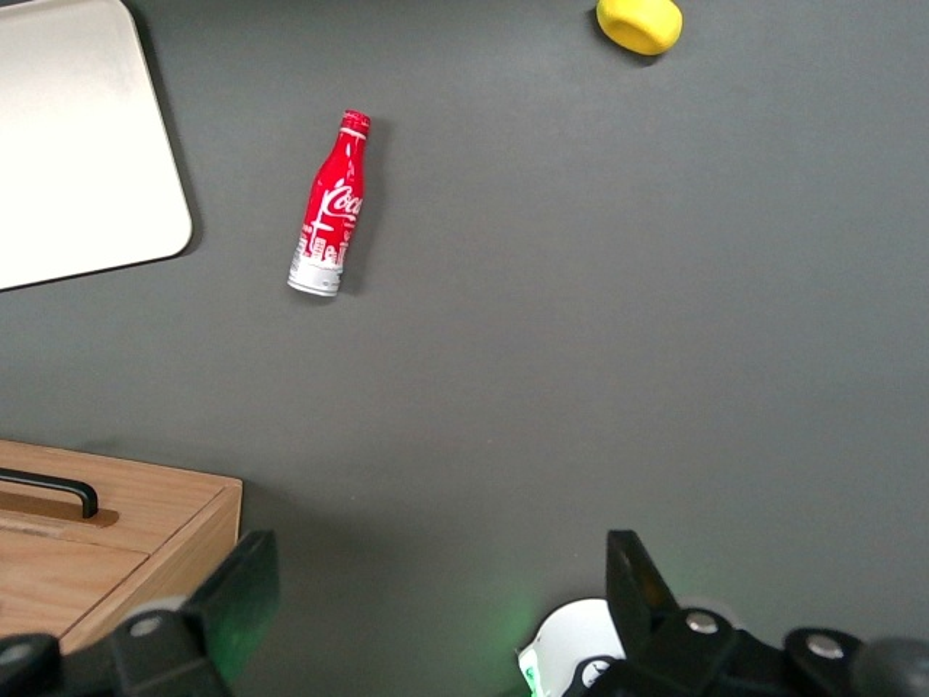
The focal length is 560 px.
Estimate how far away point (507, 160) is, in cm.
58.9
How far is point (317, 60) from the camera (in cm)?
57.4
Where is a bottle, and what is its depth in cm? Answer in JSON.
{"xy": [337, 192], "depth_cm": 55.3}
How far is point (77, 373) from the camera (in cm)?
64.1
